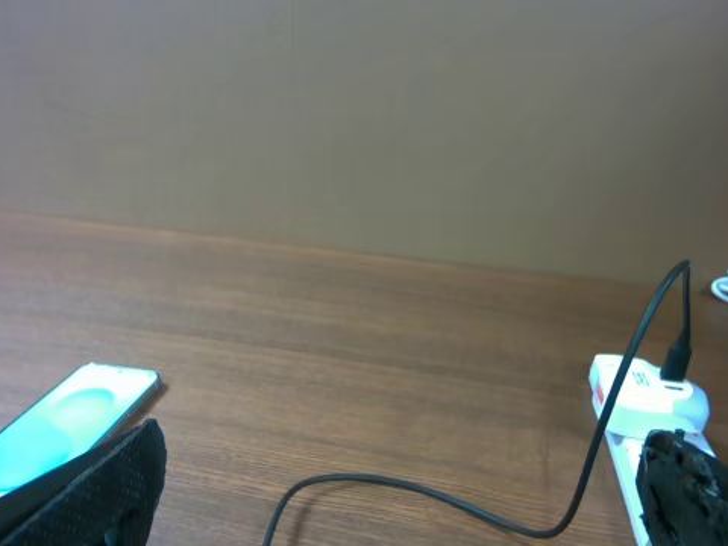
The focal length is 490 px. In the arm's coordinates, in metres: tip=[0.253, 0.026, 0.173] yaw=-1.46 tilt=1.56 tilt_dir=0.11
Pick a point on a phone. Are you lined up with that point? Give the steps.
Phone: at (79, 411)
Going straight down, the gripper lands: below the picture
Error right in the picture ~ -0.217 m
Error up in the picture ~ 0.195 m
Picture right, in the arm's axes = (cos(yaw), sin(yaw)) = (cos(-1.46), sin(-1.46)) = (0.111, -0.994)
Picture up, in the arm's axes = (-sin(yaw), cos(yaw)) = (0.994, 0.111)
Move = error right * picture right + error up * picture up = -0.217 * (0.111, -0.994) + 0.195 * (0.994, 0.111) = (0.170, 0.237) m
Goal = tip + move = (0.253, 0.026) + (0.170, 0.237) = (0.423, 0.263) m
Length of the move = sqrt(0.170**2 + 0.237**2) = 0.292 m
Lined up (within 0.02 m)? 0.292 >= 0.02, so no
